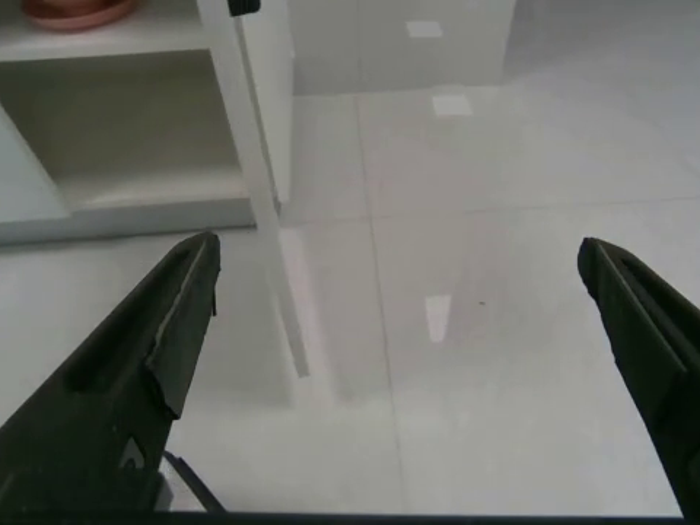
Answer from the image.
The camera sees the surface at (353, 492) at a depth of 64 centimetres.
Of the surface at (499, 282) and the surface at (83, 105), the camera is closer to the surface at (499, 282).
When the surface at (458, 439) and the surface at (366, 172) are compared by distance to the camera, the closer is the surface at (458, 439).
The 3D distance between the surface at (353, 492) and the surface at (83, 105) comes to 96 centimetres.
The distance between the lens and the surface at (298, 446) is 69 centimetres.
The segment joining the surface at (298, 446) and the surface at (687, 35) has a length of 166 centimetres.
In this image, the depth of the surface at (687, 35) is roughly 142 centimetres.
